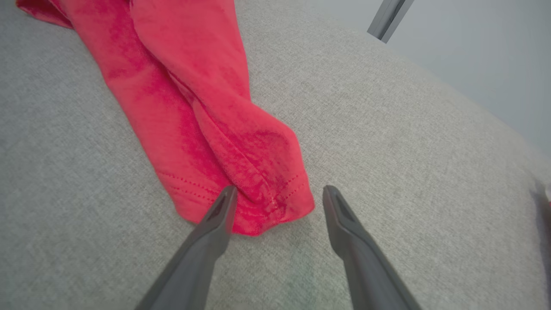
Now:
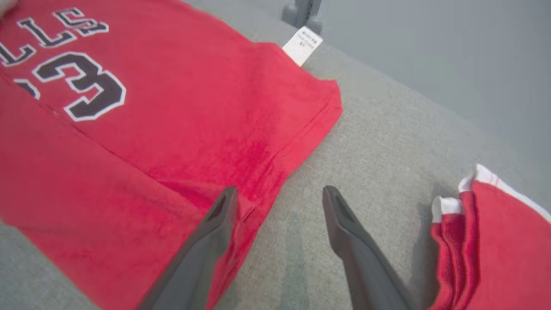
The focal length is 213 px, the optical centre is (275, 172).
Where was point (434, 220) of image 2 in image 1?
[550, 200]
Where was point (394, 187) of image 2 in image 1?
[511, 173]
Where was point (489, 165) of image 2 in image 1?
out of view
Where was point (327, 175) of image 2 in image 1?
[464, 151]
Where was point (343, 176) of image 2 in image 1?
[475, 155]
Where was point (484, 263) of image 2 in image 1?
out of view
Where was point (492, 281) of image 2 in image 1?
out of view
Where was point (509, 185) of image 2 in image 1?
out of view
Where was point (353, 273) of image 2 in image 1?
on the gripper
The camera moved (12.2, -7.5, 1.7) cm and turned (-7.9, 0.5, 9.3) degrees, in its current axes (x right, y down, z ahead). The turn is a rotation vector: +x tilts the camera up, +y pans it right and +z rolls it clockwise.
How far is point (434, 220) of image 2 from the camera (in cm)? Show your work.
Same point in image 1: (550, 200)
Lens distortion: too large to triangulate
Estimated depth ≈ 15.6 cm
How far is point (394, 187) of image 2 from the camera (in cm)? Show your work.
Same point in image 1: (511, 173)
Lens distortion: too large to triangulate
Estimated depth ≈ 17.4 cm
